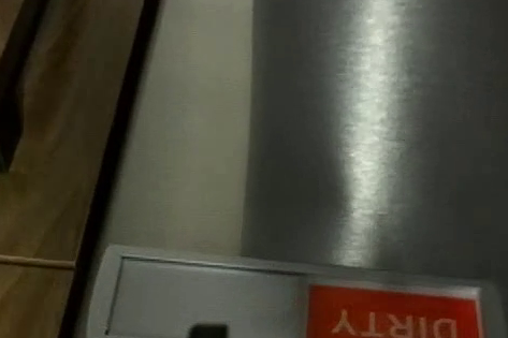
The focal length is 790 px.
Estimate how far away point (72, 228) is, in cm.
38.3
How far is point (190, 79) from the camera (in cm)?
41.7
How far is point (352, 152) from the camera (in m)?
0.398
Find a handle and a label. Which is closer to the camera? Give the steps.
Handle: at (0, 108), depth ≈ 38.0 cm
Label: at (387, 325), depth ≈ 33.8 cm
Depths: 33.8 < 38.0
Answer: label
